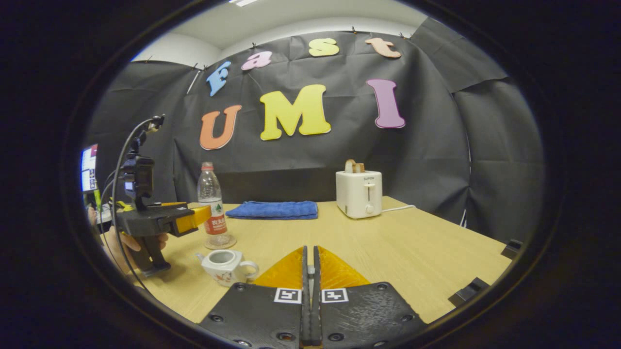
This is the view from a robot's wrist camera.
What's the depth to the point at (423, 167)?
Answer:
Around 61.0 cm
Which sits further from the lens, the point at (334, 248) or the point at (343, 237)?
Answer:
The point at (343, 237)
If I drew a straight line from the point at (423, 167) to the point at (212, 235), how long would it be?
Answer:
Around 85.8 cm
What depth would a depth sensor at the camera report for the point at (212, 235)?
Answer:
Around 28.1 cm
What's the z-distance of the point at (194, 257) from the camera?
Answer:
Around 22.0 cm
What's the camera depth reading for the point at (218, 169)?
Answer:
Around 76.0 cm
